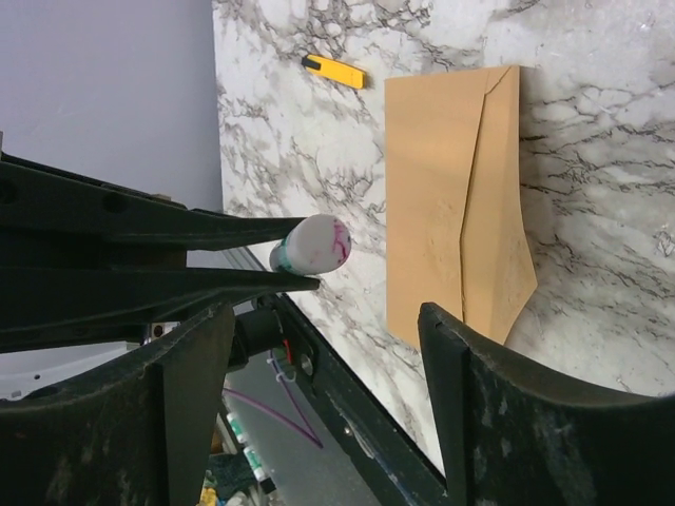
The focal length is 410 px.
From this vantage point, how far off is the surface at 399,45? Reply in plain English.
About 301 millimetres.
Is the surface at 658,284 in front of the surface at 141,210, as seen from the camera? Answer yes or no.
No.
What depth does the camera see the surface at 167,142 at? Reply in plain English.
Roughly 682 millimetres from the viewpoint.
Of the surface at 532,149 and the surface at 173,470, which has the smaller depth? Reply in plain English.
It looks like the surface at 173,470 is nearer.
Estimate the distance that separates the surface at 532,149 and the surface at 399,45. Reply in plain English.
Best guess: 133 millimetres.
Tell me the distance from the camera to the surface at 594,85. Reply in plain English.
Depth: 200 millimetres.
